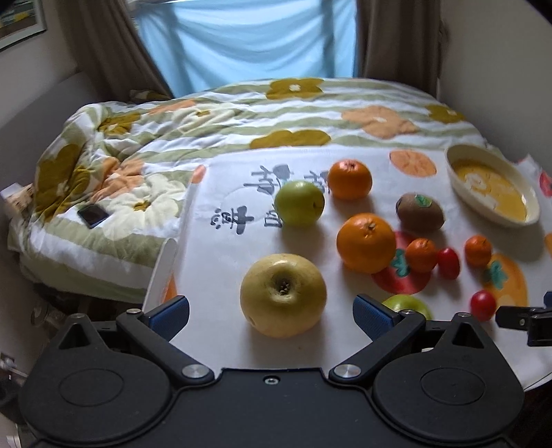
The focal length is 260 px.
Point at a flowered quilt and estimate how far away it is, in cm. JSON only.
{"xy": [131, 159], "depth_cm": 83.9}
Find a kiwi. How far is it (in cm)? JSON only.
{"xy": [418, 212], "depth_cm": 25.3}
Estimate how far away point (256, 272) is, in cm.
19.7
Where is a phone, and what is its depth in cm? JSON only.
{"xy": [90, 213], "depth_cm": 65.7}
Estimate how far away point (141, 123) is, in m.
0.946
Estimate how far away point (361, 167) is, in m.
0.294
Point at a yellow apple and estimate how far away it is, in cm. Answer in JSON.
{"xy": [282, 291], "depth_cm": 18.8}
